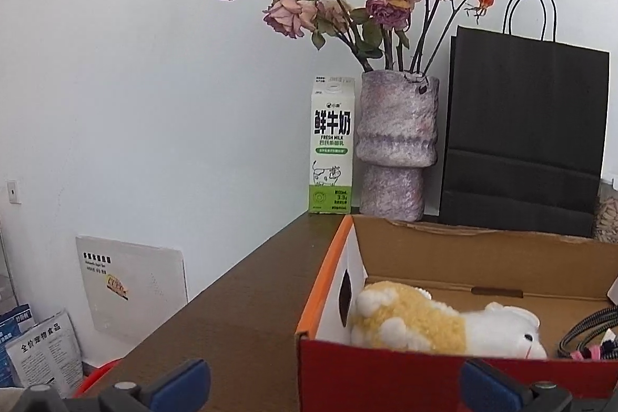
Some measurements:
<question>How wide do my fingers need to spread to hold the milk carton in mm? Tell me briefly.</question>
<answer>70 millimetres</answer>
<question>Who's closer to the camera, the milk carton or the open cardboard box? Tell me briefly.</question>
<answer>The open cardboard box is closer to the camera.</answer>
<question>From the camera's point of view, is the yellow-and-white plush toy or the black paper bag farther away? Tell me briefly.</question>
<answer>I think the black paper bag.</answer>
